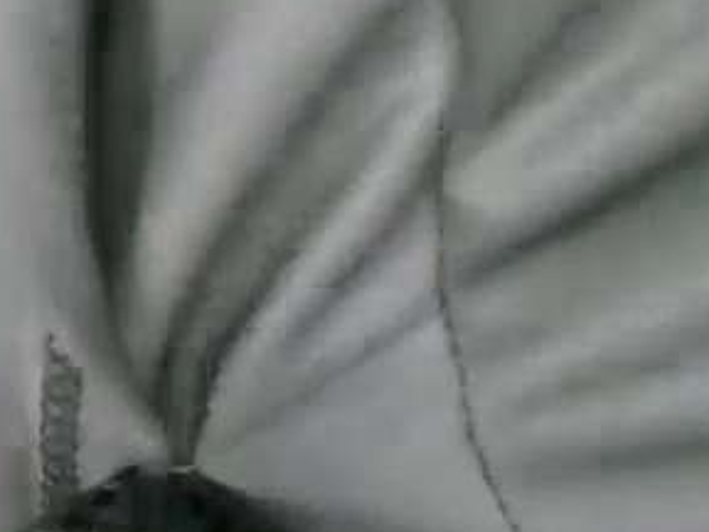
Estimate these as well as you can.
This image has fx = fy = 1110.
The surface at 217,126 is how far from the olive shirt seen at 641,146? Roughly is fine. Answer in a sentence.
The distance from the olive shirt seen at 641,146 to the surface at 217,126 is 4 cm.
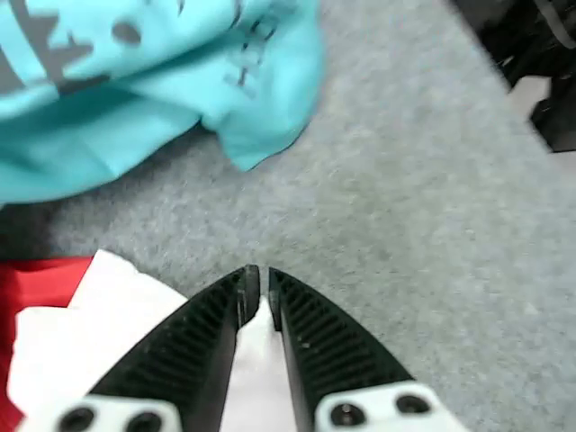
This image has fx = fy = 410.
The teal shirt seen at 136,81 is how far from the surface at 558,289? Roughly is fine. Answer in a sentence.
The distance from the surface at 558,289 to the teal shirt seen at 136,81 is 35 cm.
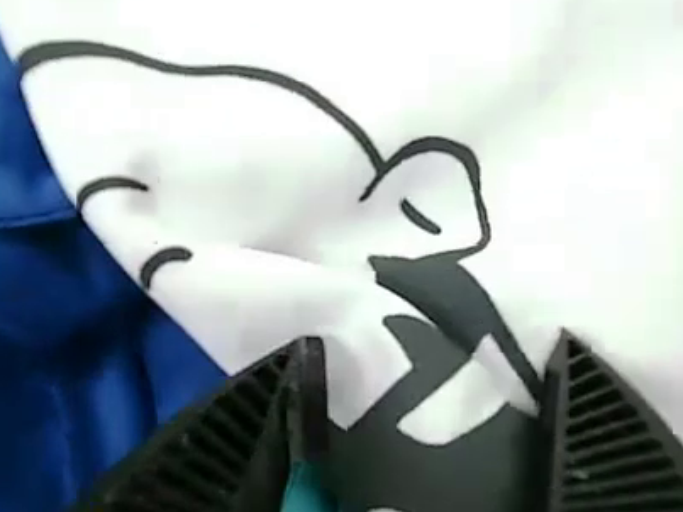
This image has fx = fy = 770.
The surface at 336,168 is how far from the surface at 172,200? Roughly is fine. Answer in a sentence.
The distance from the surface at 172,200 to the surface at 336,168 is 3 cm.
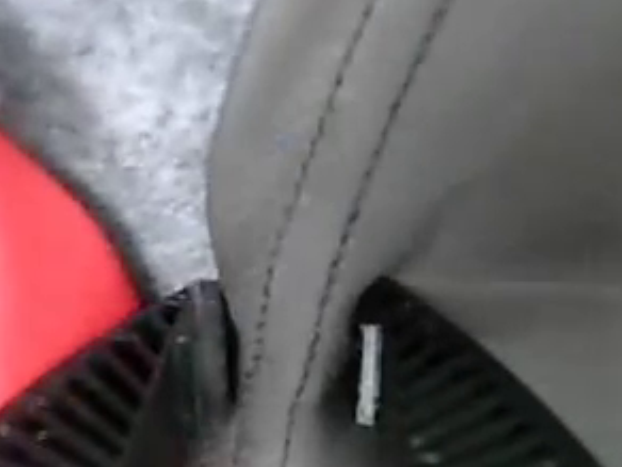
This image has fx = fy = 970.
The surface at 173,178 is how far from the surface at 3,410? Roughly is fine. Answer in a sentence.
The distance from the surface at 3,410 to the surface at 173,178 is 3 cm.
